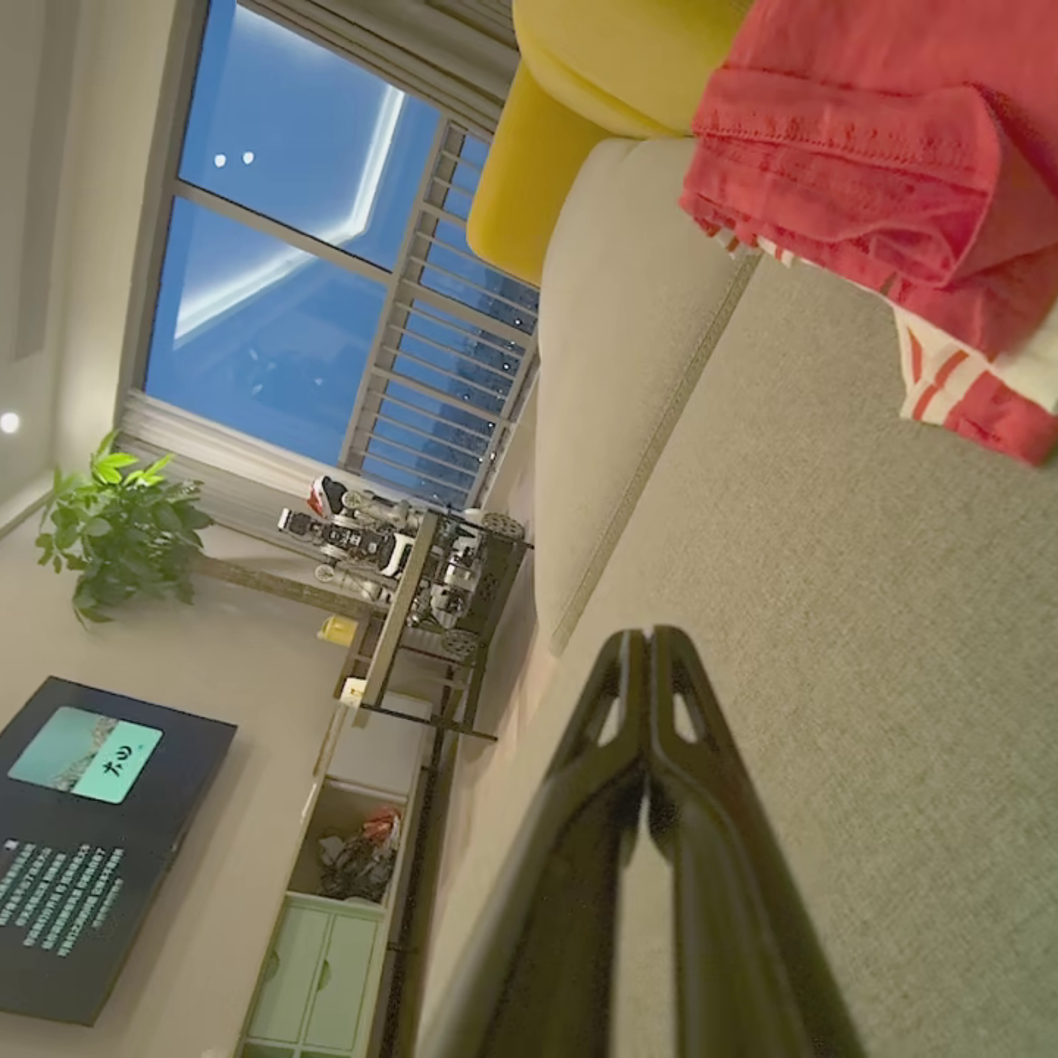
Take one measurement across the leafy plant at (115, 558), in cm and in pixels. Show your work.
True span ≈ 76.1 cm
Endpoints: (100, 621), (139, 467)
Span in pixels = √((139 − 100)² + (621 − 467)²) = 159 px
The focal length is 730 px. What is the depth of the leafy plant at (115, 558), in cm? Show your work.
Distance = focal length × true span / span in pixels = 730 × 76.1 / 159 = 349.4 cm
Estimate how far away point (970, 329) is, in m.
0.17
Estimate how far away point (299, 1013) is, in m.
2.02
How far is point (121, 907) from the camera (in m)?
2.34
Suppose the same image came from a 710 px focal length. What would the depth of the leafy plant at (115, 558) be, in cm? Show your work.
Distance = focal length × true span / span in pixels = 710 × 76.1 / 159 = 339.8 cm
